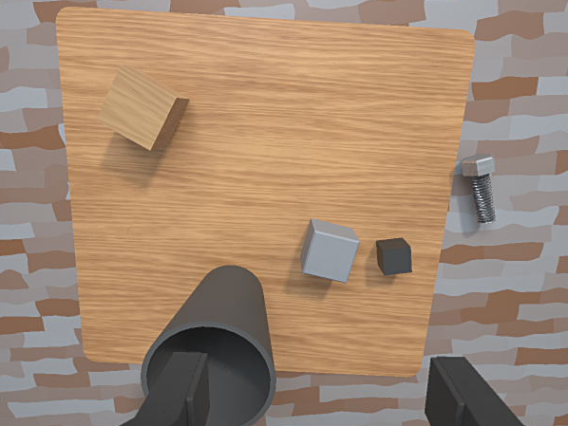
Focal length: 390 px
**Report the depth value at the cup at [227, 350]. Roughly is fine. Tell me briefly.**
The cup at [227, 350] has a depth from the camera of 27 cm.

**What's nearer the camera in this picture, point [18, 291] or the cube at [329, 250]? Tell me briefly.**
Of point [18, 291] and the cube at [329, 250], the camera is closer to the cube at [329, 250].

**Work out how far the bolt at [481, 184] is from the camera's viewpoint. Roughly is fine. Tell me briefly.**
The depth of the bolt at [481, 184] is 26 cm.

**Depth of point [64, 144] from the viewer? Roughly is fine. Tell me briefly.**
Relative to the camera, point [64, 144] sits at a depth of 26 cm.

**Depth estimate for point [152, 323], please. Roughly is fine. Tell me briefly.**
The distance from the camera to point [152, 323] is 30 cm.

